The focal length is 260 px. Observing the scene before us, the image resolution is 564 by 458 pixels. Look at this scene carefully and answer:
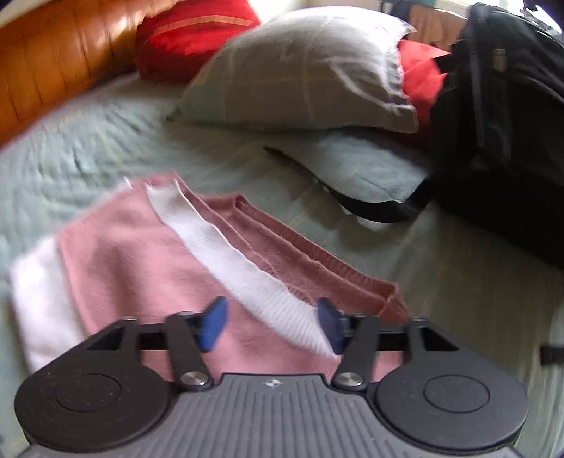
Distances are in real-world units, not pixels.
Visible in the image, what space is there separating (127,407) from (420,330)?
0.089 meters

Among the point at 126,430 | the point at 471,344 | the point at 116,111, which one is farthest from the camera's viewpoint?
the point at 116,111

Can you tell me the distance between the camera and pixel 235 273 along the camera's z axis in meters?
0.210

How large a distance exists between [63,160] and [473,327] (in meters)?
0.693

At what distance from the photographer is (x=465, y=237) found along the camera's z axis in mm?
249

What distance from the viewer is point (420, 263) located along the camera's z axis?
0.230m

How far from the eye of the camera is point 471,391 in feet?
0.143

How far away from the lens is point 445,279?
21.6 centimetres

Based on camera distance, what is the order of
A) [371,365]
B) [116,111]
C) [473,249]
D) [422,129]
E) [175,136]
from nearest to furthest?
1. [371,365]
2. [473,249]
3. [422,129]
4. [175,136]
5. [116,111]

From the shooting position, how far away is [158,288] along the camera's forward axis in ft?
0.614

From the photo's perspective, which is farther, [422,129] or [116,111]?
[116,111]

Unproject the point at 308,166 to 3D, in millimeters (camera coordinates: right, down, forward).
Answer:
(47, -98, 330)

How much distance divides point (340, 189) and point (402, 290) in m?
0.142

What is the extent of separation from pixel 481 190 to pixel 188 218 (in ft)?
0.971

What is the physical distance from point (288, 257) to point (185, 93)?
1.419ft

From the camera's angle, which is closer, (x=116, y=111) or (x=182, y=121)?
(x=182, y=121)

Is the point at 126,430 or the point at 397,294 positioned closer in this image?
the point at 126,430

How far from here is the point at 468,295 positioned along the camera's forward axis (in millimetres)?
201

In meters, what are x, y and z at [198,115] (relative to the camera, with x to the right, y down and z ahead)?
(-0.138, -0.236, 0.435)

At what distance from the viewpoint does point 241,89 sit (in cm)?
38.0

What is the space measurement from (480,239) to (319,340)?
24.6cm

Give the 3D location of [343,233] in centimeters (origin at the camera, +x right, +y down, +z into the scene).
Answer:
(7.1, -0.9, 25.8)

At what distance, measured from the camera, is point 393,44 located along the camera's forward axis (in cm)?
41.5
